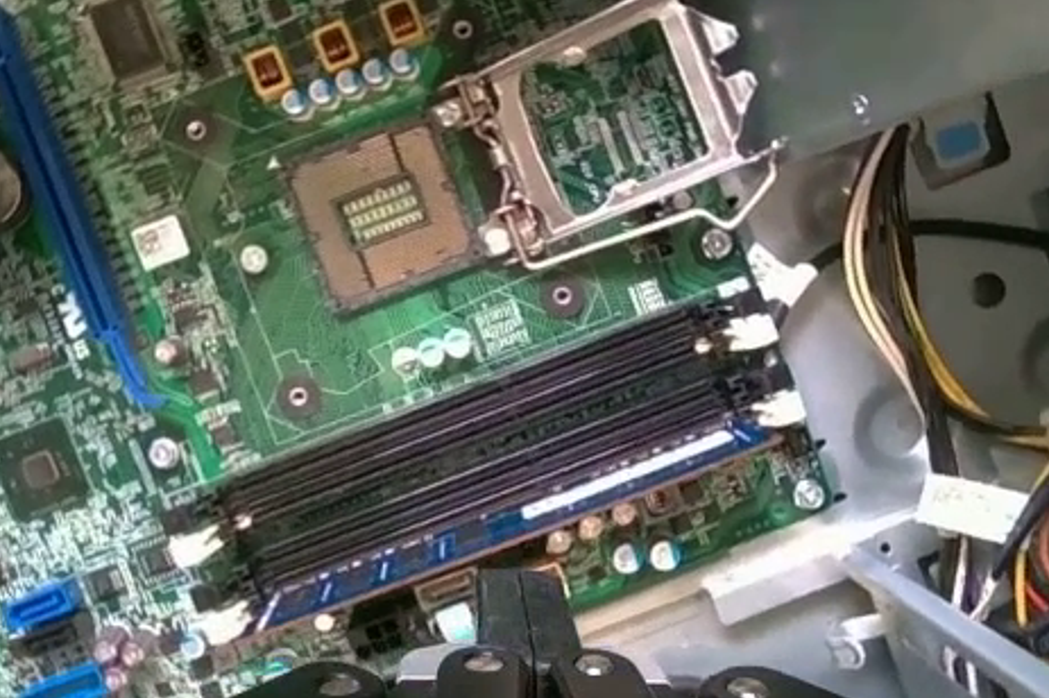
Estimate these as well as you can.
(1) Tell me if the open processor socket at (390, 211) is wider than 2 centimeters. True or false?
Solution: True
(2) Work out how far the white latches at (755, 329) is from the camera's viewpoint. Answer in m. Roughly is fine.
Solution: About 0.22 meters
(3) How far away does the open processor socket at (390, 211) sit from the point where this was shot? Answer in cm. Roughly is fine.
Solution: About 24 centimeters
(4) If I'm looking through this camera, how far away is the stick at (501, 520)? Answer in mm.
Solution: About 219 millimeters
